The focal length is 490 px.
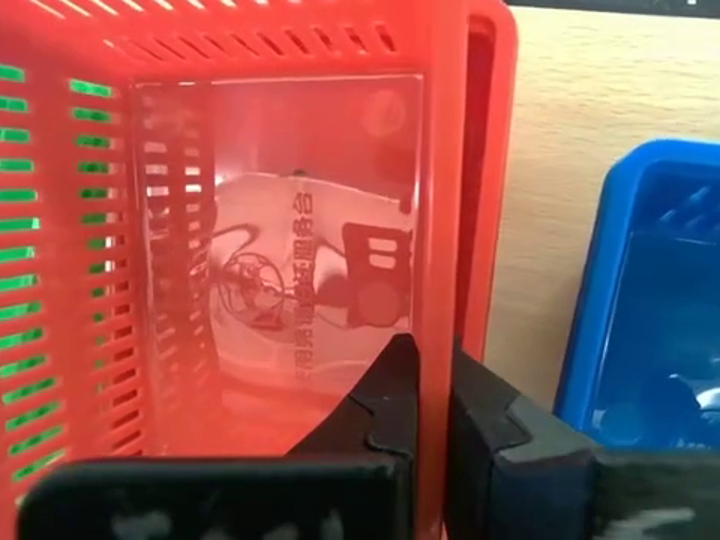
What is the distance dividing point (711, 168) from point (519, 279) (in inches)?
3.05

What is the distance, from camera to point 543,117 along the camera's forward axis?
0.542 ft

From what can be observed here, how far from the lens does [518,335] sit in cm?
17.3

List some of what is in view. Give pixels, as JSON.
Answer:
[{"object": "top red basket", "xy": [186, 225]}]

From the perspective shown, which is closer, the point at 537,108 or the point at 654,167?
the point at 654,167

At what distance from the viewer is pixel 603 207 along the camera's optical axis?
0.104 metres

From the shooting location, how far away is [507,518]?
0.186 feet

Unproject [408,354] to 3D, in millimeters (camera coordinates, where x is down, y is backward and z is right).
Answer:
(16, -93, 9)

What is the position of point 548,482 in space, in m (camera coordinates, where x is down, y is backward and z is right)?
(0.021, -0.047, 0.019)

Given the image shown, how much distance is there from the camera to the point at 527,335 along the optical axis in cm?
17.2

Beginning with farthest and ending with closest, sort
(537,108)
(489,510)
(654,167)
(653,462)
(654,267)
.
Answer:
(537,108) → (654,267) → (654,167) → (489,510) → (653,462)

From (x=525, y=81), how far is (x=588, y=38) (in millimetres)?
24

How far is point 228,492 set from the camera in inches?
1.37

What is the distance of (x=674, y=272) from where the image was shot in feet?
0.473

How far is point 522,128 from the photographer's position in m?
0.168

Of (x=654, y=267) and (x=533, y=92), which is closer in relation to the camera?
(x=654, y=267)

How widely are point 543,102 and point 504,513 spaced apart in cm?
14.5

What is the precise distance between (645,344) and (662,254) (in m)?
0.028
